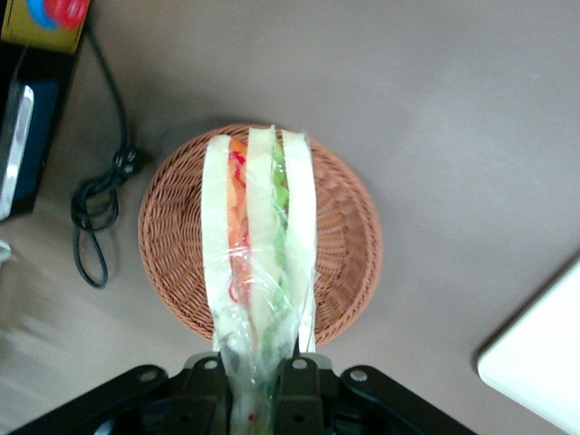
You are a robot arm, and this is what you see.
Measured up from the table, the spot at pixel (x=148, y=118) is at 0.0 cm.
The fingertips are 29.2 cm off the table.
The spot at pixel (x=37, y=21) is 7.1 cm above the table.
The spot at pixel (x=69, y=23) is 3.2 cm above the table.
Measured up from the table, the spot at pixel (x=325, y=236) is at 1.8 cm.
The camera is 42.8 cm above the table.
